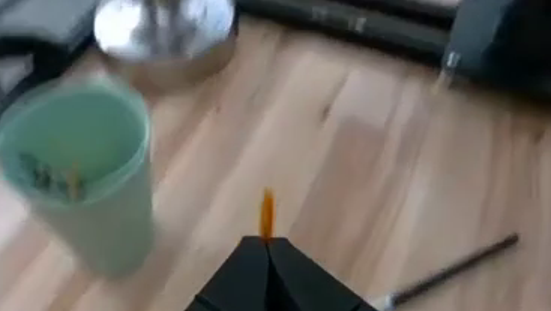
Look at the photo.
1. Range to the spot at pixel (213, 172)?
About 0.369 m from the camera.
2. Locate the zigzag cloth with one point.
The camera can't see the zigzag cloth from here.
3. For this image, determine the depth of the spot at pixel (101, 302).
It's about 0.296 m away.
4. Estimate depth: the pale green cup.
Approximately 0.290 m.
